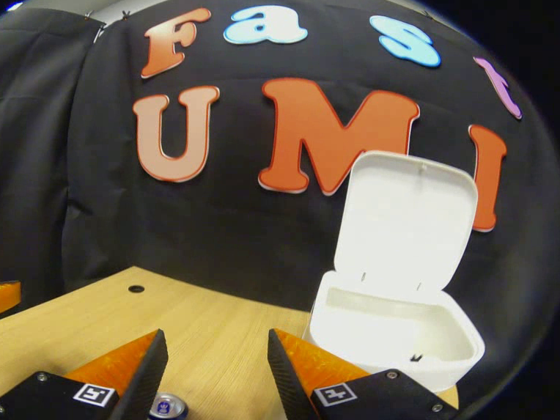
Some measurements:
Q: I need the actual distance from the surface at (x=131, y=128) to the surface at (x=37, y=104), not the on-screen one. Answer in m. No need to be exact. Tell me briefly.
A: Straight line: 0.42m.
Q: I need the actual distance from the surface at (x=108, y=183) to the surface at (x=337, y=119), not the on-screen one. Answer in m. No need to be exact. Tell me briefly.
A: Straight line: 0.68m.
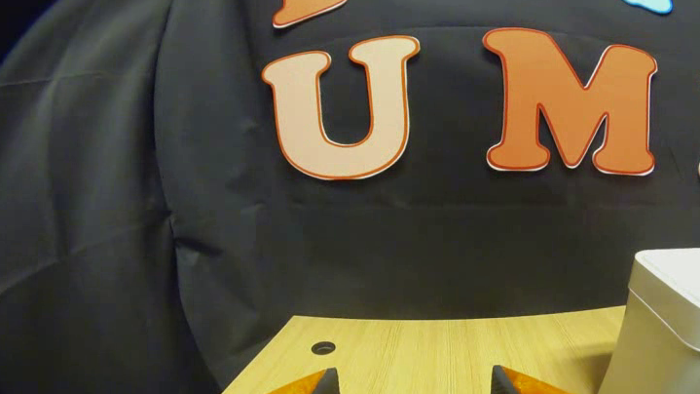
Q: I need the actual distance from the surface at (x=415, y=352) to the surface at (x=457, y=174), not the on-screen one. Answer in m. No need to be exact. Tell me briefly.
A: Straight line: 0.42m.
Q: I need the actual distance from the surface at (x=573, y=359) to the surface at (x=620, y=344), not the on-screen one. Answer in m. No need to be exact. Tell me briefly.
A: Straight line: 0.21m.
